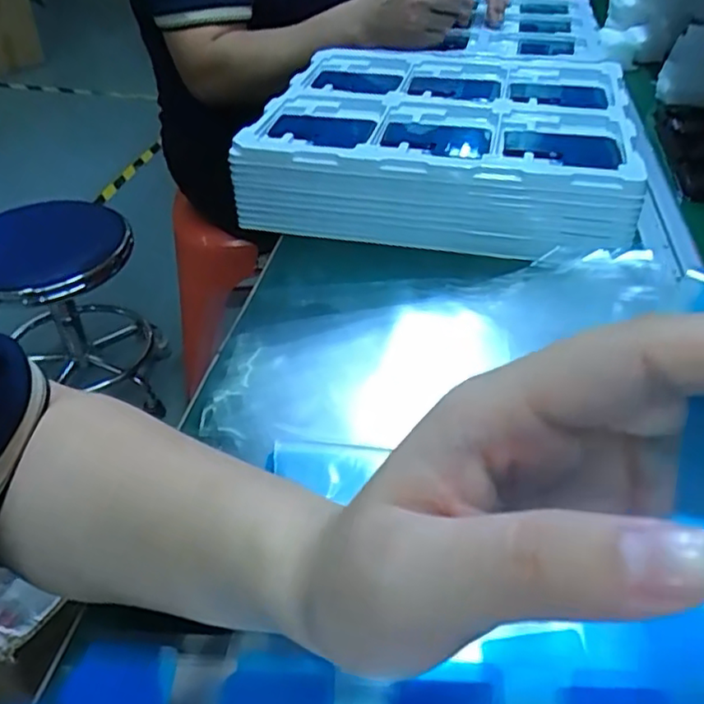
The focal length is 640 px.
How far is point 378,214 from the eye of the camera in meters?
0.513

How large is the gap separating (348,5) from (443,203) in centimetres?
39.5

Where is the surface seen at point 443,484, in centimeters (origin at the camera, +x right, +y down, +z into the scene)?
(2.0, 2.9, 14.2)

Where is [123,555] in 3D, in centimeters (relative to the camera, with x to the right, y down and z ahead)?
(-8.8, 7.8, 24.6)

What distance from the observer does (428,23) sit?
0.735m

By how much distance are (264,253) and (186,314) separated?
270mm

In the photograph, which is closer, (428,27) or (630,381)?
(630,381)

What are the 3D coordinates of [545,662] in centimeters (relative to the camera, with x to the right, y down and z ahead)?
(6.8, 10.9, 22.6)

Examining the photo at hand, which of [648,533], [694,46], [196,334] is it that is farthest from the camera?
[196,334]

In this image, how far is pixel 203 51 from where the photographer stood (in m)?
0.788

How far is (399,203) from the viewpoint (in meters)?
0.504

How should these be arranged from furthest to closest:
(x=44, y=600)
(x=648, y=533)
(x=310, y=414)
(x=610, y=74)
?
(x=44, y=600) > (x=610, y=74) > (x=310, y=414) > (x=648, y=533)

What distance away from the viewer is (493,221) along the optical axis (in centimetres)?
49.8

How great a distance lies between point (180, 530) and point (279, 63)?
2.031ft

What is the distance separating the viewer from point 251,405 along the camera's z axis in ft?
1.265

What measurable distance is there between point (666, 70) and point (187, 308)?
87.0 centimetres

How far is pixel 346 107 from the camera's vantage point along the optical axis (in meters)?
0.596

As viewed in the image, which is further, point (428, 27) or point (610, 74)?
point (428, 27)

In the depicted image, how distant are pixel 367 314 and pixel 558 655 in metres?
0.273

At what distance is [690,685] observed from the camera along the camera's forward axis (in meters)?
0.218

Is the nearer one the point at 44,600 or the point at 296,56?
the point at 296,56

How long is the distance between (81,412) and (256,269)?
791mm

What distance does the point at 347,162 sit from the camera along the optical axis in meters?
0.498
